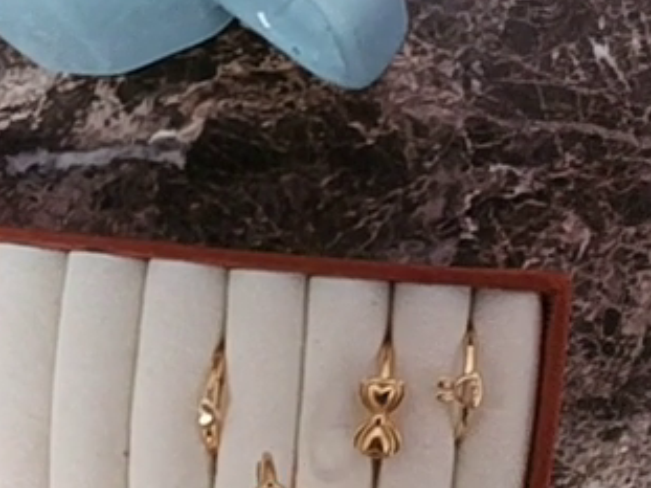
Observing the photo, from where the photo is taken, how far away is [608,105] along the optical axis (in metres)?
0.14

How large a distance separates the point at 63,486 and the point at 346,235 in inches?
2.91

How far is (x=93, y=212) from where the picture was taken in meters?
0.15

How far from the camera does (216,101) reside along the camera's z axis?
0.487 ft

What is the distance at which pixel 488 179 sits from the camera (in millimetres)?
145

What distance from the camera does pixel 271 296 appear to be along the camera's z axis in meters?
0.12

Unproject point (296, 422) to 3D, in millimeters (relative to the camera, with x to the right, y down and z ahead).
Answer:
(-5, 31, 122)

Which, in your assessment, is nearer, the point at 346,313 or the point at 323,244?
the point at 346,313

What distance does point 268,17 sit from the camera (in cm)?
13.2

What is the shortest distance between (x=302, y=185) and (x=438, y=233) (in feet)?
0.10

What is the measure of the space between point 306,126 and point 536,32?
5.4cm

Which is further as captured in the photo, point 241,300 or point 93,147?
point 93,147

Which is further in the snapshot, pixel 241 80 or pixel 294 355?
pixel 241 80

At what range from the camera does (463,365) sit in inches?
4.80

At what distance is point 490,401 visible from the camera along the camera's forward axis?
0.12 meters

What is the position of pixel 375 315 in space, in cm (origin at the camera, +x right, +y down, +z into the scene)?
(0.9, 1.2, 12.3)

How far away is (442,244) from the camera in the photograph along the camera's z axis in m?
0.14

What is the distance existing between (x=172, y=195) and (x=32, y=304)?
39mm

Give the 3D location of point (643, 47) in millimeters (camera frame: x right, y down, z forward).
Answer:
(71, -42, 145)

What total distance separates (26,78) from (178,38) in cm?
4.0

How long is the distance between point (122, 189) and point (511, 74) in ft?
0.28
